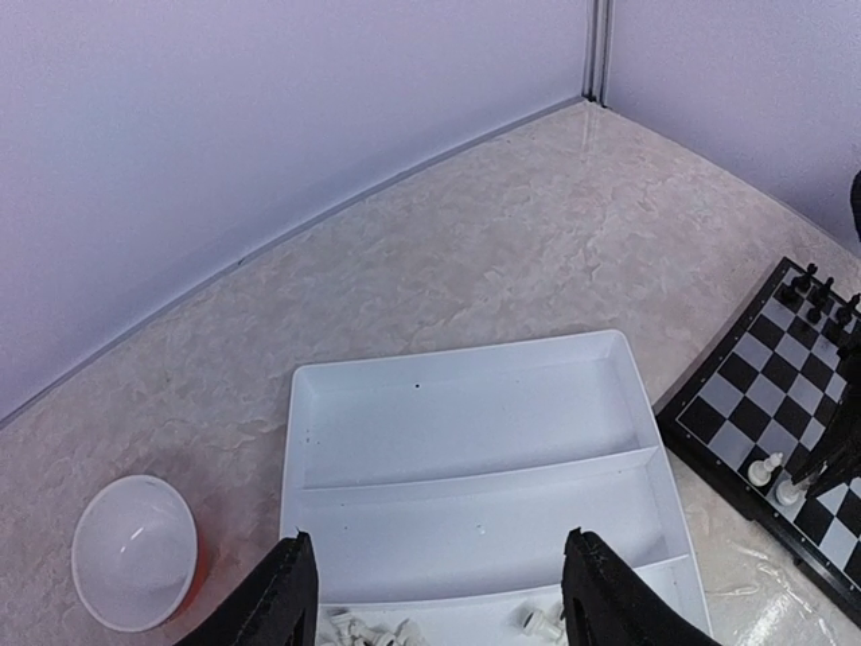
Looking down the gripper's axis, the fingertips are behind the white pawn seen at (760,470) by 14.1 centimeters.
The white tray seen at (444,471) lies roughly 25.2 centimeters from the fingertips.
The lateral offset of the white pawn seen at (760,470) from the gripper fingertips is 24.1 centimeters to the right.
